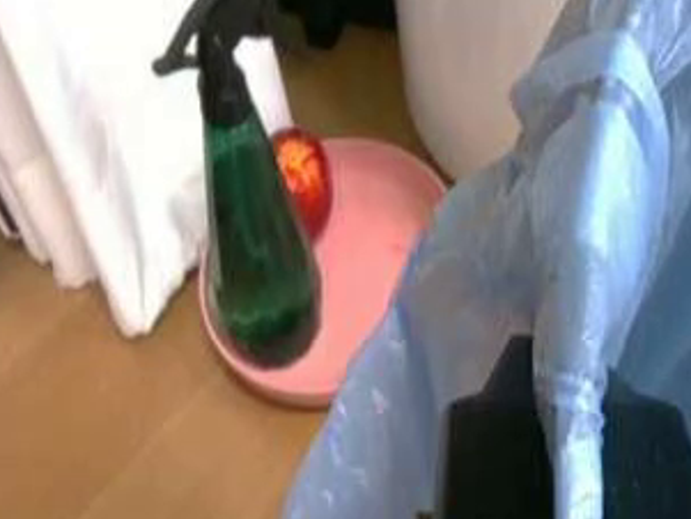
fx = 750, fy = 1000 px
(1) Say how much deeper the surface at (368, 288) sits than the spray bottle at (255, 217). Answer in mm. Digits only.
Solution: 83
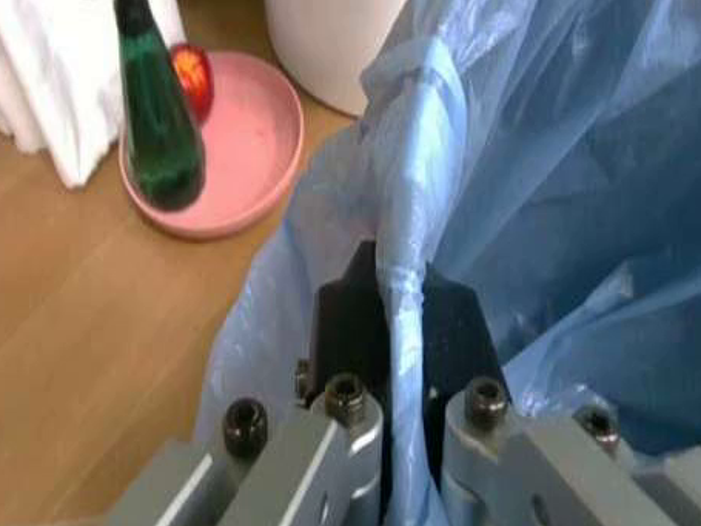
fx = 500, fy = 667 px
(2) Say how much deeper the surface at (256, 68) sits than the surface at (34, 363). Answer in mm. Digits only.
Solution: 146
